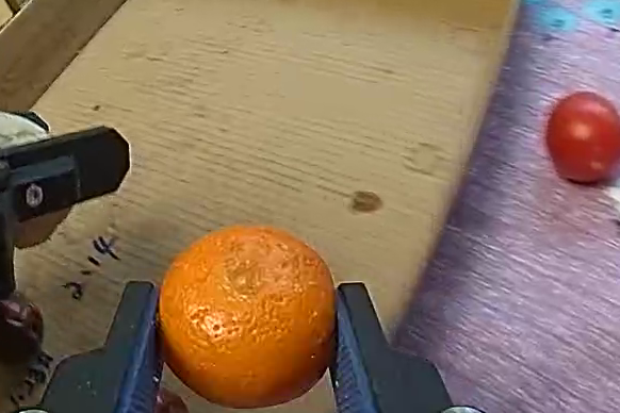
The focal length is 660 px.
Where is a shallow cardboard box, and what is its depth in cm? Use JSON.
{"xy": [297, 55], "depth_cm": 28.0}
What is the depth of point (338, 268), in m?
0.210
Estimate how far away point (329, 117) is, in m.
0.254
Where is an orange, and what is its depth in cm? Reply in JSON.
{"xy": [250, 295], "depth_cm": 10.3}
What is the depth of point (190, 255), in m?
0.113
